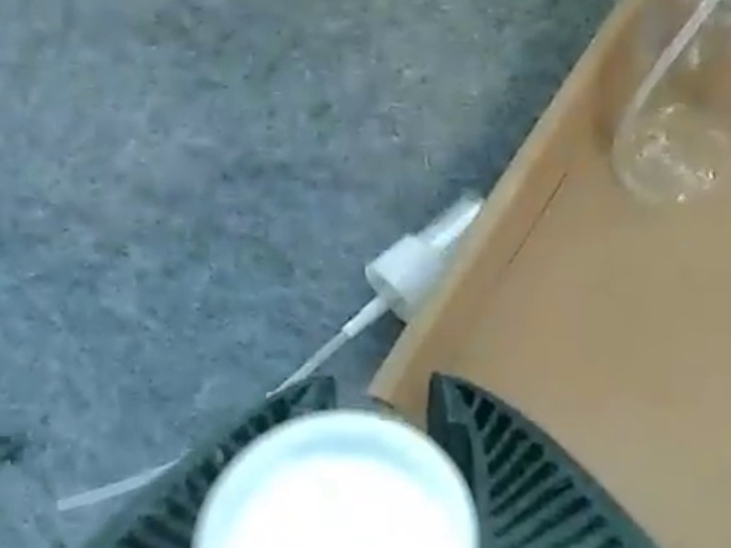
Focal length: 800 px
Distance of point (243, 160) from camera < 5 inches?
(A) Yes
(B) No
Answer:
B
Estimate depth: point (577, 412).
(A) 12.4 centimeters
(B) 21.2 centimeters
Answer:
B
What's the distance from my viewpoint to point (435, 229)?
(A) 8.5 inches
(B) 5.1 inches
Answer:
A
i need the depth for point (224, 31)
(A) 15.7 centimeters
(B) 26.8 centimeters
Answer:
B
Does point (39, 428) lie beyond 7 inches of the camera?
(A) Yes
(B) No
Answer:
A
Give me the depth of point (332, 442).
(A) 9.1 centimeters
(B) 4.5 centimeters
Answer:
A
